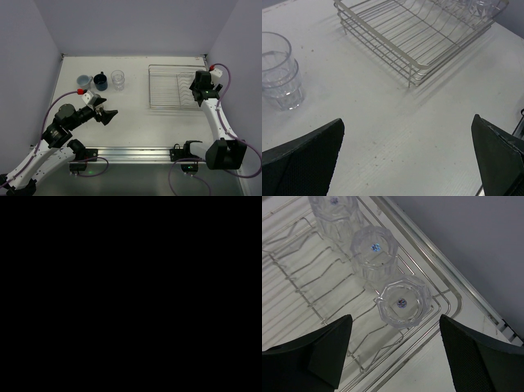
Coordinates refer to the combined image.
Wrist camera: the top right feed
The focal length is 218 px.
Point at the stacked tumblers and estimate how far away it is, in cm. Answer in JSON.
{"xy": [274, 75], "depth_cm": 33.6}
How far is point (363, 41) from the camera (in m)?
0.574
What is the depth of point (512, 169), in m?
0.091
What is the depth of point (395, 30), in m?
0.621
